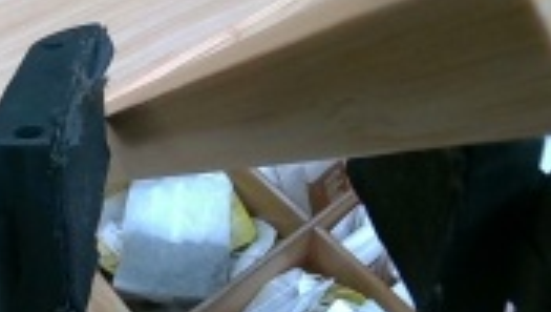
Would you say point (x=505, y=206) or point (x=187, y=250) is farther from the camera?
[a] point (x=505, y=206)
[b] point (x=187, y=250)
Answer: [b]
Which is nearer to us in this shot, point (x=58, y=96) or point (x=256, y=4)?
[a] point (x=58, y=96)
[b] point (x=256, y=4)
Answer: [a]
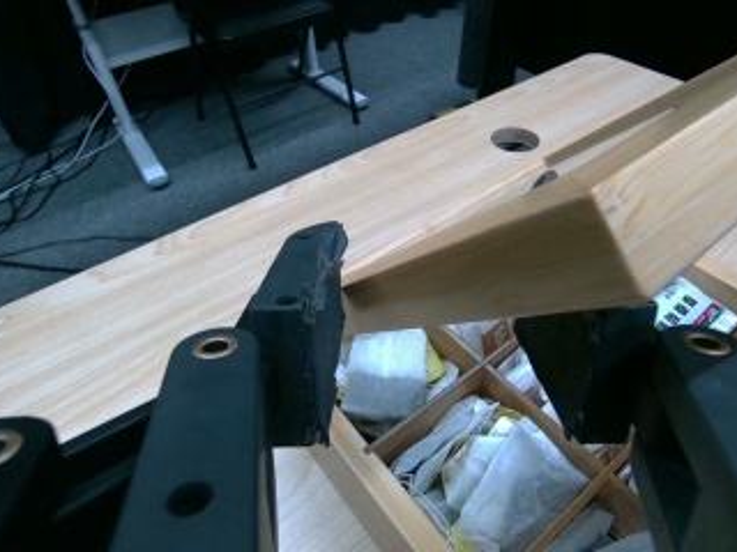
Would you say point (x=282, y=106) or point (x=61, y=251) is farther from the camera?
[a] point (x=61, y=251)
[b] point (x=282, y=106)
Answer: [b]
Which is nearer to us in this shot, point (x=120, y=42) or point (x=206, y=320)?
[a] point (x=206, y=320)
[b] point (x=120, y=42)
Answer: [a]
